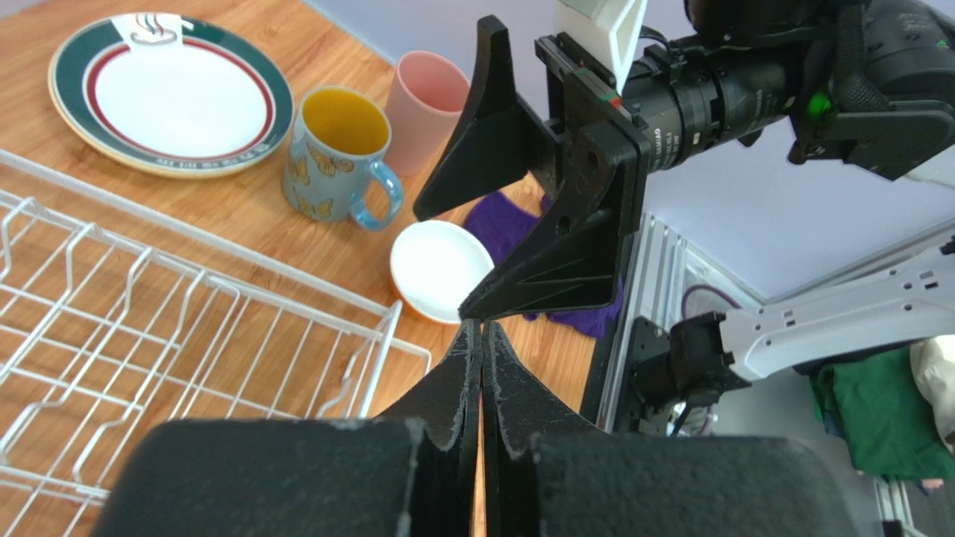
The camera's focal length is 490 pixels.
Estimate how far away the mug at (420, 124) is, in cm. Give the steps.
Physical size ≈ 13.9 cm
Endpoints: (407, 175), (438, 55)
Apparent size = sqrt((438 - 407)^2 + (175 - 55)^2) = 124 px
Distance = focal length * physical size / apparent size = 490 * 13.9 / 124 = 54.9 cm
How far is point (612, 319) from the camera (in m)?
0.645
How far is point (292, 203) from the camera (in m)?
0.504
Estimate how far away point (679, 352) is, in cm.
53.1
